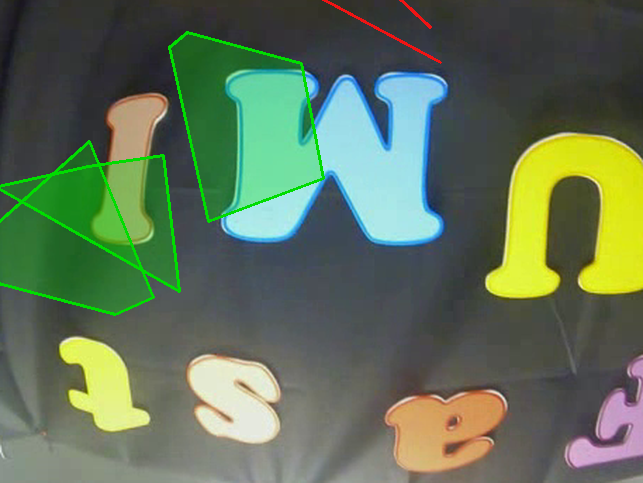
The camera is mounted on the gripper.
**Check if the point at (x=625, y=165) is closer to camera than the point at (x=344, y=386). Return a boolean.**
true

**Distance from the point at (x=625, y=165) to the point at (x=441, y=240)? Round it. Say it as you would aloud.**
thirty-three centimetres

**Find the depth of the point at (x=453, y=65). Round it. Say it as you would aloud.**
sixty-one centimetres

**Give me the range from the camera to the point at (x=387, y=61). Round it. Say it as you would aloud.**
sixty-three centimetres

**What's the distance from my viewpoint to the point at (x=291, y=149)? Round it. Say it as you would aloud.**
sixty-eight centimetres

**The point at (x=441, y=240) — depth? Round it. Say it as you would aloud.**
sixty-seven centimetres

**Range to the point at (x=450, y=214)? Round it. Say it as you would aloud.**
sixty-six centimetres

